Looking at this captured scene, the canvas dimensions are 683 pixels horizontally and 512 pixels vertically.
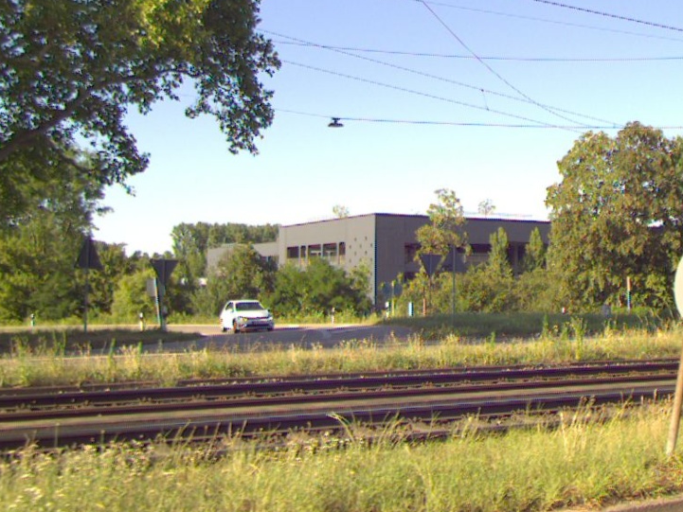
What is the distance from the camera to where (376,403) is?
33.4ft

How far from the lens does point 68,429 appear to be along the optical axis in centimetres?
831

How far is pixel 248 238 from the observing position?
78.6 m

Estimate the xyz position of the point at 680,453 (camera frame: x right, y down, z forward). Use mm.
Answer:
(2267, 1269, 6023)

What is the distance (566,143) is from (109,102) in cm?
3596

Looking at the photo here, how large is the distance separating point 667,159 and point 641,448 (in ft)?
174

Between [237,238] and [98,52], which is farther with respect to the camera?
[237,238]

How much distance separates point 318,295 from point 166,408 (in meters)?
65.0

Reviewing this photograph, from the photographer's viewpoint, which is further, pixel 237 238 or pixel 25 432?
pixel 237 238

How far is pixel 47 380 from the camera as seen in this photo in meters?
11.9

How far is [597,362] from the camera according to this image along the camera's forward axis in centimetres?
1487

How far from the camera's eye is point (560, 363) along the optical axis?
14.5 m

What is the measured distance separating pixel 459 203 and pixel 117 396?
57.2 metres

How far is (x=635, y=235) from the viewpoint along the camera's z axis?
5358 cm

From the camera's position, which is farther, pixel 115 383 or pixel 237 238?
pixel 237 238

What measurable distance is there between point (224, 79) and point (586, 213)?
2971 centimetres

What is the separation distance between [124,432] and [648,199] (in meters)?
50.2

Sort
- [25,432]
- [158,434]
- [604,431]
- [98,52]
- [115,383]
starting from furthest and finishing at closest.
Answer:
[98,52] → [115,383] → [158,434] → [25,432] → [604,431]

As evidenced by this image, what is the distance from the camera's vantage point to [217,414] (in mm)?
9535

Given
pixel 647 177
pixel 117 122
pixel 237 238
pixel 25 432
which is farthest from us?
pixel 237 238

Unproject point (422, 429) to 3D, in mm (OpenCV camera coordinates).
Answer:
(714, 1465, 8142)

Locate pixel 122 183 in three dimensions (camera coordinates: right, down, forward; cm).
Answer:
(-757, -244, 3353)

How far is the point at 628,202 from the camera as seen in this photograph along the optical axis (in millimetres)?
53496
